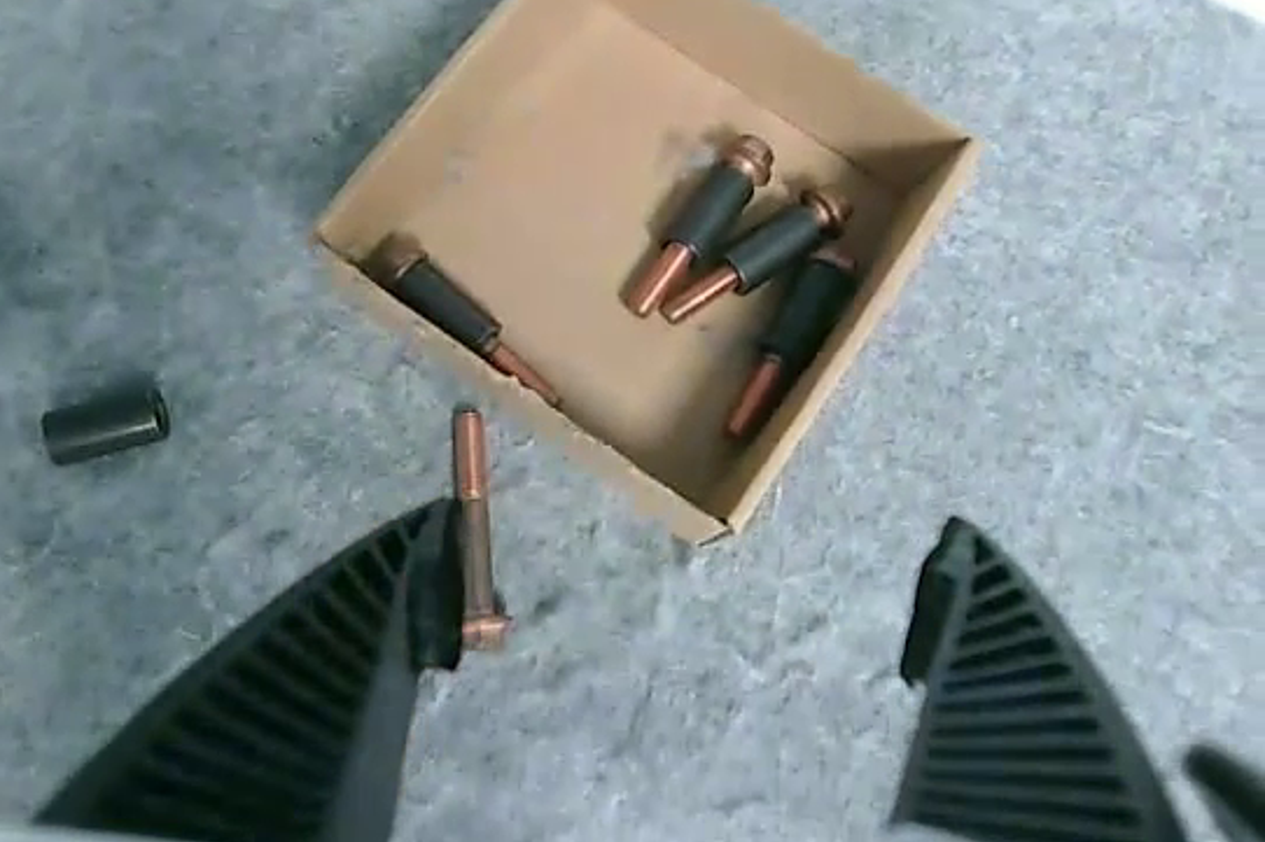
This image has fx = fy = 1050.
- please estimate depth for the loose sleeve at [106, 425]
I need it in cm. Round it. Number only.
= 33
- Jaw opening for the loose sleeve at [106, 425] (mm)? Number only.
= 19
